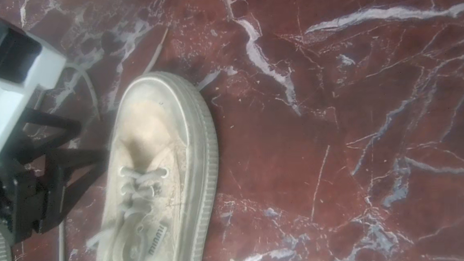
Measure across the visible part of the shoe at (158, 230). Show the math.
Real span: about 9.1 cm
Endpoints: (102, 222), (205, 237)
Span in pixels = sqrt((205 - 102)^2 + (237 - 222)^2) = 104 px
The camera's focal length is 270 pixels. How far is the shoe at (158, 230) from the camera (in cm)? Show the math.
Distance = focal length * real span / span in pixels = 270 * 9.1 / 104 = 23.6 cm
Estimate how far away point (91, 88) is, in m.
0.338
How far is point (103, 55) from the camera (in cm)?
34.4
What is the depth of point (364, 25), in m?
0.240
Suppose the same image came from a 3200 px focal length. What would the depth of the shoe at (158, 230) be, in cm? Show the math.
Distance = focal length * real span / span in pixels = 3200 * 9.1 / 104 = 280.0 cm
